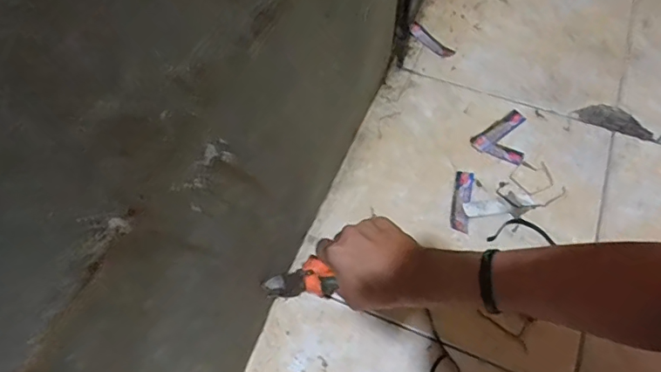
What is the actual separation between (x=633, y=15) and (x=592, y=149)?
1.088 feet

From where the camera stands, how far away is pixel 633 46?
2.782 ft

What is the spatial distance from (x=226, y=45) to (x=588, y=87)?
67.2 cm

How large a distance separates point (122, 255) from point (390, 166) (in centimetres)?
48.3

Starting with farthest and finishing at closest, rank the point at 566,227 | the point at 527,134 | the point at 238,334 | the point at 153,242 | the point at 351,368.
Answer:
the point at 527,134, the point at 566,227, the point at 351,368, the point at 238,334, the point at 153,242

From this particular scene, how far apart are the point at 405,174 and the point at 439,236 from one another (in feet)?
0.344

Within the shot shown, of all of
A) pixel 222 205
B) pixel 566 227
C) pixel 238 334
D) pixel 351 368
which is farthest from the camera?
pixel 566 227

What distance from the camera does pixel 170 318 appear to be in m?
0.349

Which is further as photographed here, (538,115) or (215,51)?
(538,115)

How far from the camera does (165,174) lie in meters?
0.282

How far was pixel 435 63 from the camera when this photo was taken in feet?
2.637

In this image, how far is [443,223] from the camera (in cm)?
64.8

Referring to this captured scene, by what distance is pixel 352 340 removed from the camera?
0.573 m

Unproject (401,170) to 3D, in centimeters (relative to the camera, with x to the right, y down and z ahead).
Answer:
(10.1, -2.2, 69.6)

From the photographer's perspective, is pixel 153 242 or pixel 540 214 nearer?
pixel 153 242

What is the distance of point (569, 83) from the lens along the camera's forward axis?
2.568ft

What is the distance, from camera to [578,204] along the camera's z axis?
65.8 cm

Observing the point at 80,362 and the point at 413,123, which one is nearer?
the point at 80,362

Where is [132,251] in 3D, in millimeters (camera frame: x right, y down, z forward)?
(-110, 36, 274)

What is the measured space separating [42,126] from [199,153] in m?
0.129

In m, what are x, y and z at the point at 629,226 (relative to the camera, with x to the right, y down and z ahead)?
(0.387, 0.053, 0.639)

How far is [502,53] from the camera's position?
2.697 ft

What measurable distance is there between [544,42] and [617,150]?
0.795ft
